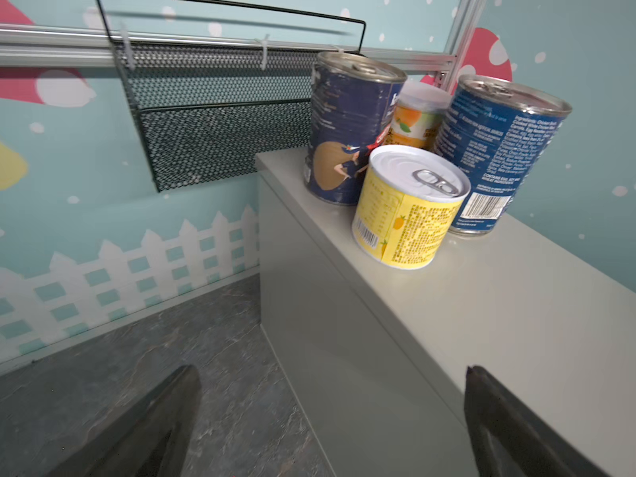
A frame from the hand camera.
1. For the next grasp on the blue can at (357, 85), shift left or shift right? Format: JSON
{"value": "right"}
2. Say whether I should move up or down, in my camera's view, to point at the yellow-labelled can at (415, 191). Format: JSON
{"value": "up"}
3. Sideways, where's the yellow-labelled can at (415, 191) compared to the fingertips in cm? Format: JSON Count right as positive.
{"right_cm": 5.9}
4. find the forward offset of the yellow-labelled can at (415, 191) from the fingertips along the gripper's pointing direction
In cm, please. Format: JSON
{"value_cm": 10.5}
